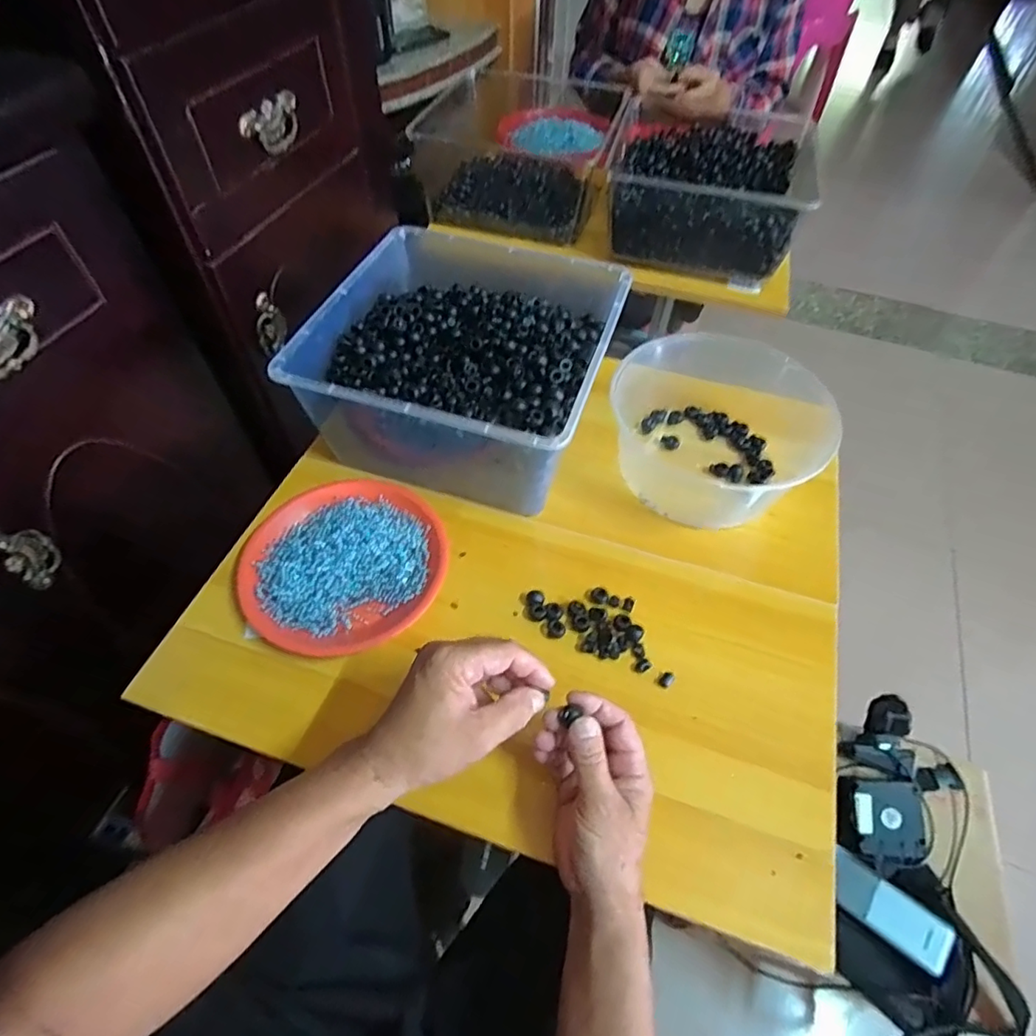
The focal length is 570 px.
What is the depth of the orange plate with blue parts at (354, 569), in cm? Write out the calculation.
Endpoints: (235, 567), (448, 567)
True span ≈ 20.9 cm
Span in the image = 448 - 235 = 213 px
Depth = focal length · true span / span in the image = 570 · 20.9 / 213 = 55.9 cm
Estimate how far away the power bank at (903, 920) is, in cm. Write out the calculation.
Endpoints: (835, 872), (950, 957)
True span ≈ 15.4 cm
Span in the image = √((950 - 835)² + (957 - 872)²) = 143 px
Depth = focal length · true span / span in the image = 570 · 15.4 / 143 = 61.4 cm
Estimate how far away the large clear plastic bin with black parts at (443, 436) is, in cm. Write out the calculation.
Endpoints: (271, 359), (571, 441)
True span ≈ 35.5 cm
Span in the image = √((571 - 271)² + (441 - 359)²) = 311 px
Depth = focal length · true span / span in the image = 570 · 35.5 / 311 = 65.1 cm
